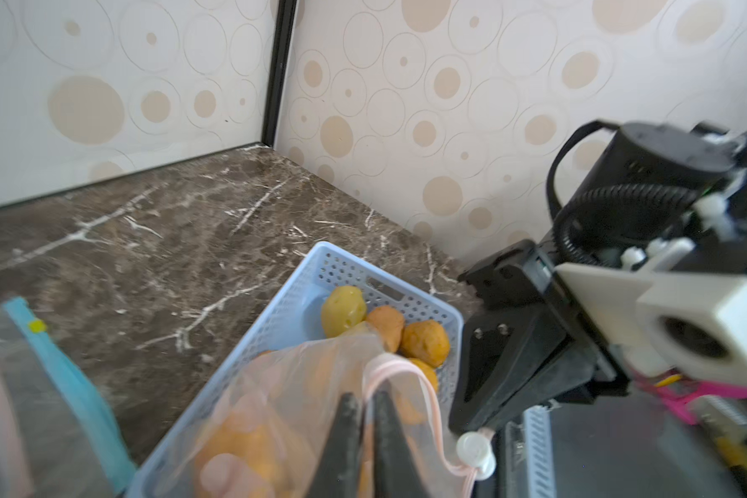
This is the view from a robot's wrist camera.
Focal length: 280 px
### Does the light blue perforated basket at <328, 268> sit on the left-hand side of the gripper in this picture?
yep

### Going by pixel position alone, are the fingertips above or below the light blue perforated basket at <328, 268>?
below

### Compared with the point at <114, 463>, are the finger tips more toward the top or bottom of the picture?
top

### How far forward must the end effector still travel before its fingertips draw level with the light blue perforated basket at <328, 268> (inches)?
13.4

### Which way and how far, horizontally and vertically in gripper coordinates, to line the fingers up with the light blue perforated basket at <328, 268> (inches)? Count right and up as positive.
[-2.4, -6.1]

